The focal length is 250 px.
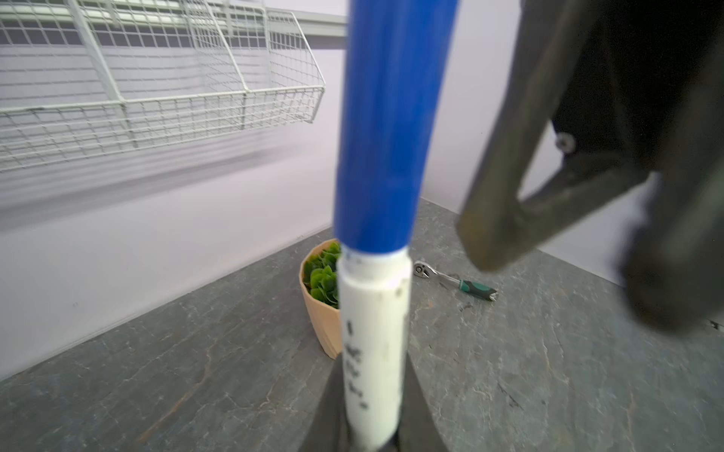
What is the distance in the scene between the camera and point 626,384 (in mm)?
336

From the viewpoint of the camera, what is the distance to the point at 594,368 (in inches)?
13.90

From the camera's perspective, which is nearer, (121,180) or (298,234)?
(121,180)

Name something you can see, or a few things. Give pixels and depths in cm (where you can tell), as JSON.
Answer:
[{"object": "blue cap", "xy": [391, 129]}, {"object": "green-handled ratchet", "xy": [454, 280], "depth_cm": 46.5}, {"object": "white barrel", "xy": [372, 344], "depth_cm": 5.4}, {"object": "potted plant", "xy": [325, 309], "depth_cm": 27.7}]

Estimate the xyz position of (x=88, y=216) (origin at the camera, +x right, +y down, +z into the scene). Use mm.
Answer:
(-388, -7, 354)

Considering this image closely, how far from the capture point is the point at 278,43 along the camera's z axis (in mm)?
420

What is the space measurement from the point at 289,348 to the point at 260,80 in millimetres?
403

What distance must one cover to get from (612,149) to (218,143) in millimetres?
500

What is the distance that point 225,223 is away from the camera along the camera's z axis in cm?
48.0

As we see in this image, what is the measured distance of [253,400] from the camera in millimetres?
312

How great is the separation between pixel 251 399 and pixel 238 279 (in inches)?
8.52

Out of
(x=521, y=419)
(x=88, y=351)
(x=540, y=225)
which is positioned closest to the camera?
(x=540, y=225)

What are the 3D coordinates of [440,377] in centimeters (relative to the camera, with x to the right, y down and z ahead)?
(9.9, 19.3, 34.0)

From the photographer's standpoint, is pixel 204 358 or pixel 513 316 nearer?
pixel 204 358

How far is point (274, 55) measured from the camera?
16.82 inches

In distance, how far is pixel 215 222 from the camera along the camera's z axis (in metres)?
0.468

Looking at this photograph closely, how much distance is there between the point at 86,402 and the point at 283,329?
0.232 meters

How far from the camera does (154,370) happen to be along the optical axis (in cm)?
34.1
